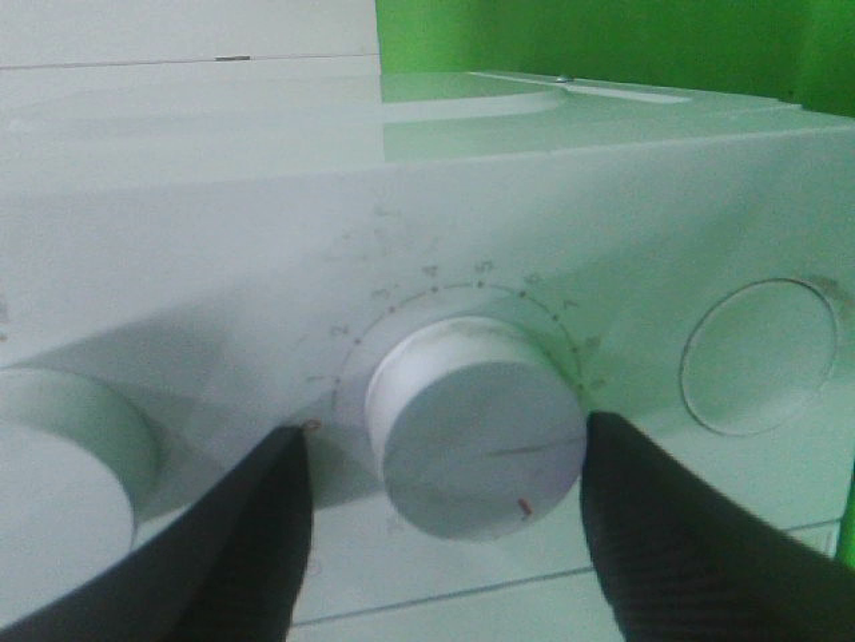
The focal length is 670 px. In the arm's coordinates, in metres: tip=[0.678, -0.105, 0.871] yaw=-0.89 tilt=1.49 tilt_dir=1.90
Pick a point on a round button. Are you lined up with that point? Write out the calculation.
Round button: at (758, 353)
Going straight down, the gripper lands at: (429, 469)
Gap right in the image ≈ -0.004 m
Gap up in the image ≈ 0.020 m
Image right, in the arm's axes = (cos(yaw), sin(yaw)) = (cos(-0.89), sin(-0.89)) = (0.629, -0.777)
Image up, in the arm's axes = (-sin(yaw), cos(yaw)) = (0.777, 0.629)
Move = gap right * image right + gap up * image up = -0.004 * (0.629, -0.777) + 0.020 * (0.777, 0.629) = (0.013, 0.016) m
Goal = tip + move = (0.678, -0.105) + (0.013, 0.016) = (0.691, -0.089) m
Distance to move = sqrt(0.013^2 + 0.016^2) = 0.021 m
Lined up (within 0.02 m)? 0.021 >= 0.02, so no
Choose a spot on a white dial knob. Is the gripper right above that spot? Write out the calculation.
White dial knob: at (474, 428)
Going straight down, the gripper lands at: (429, 469)
Gap right in the image ≈ 0.012 m
Gap up in the image ≈ 0.010 m
Image right, in the arm's axes = (cos(yaw), sin(yaw)) = (cos(-0.89), sin(-0.89)) = (0.629, -0.777)
Image up, in the arm's axes = (-sin(yaw), cos(yaw)) = (0.777, 0.629)
Move = gap right * image right + gap up * image up = 0.012 * (0.629, -0.777) + 0.010 * (0.777, 0.629) = (0.015, -0.003) m
Goal = tip + move = (0.678, -0.105) + (0.015, -0.003) = (0.693, -0.108) m
Distance to move = sqrt(0.015^2 + (-0.003)^2) = 0.015 m
Lined up (within 0.02 m)? 0.015 < 0.02, so yes
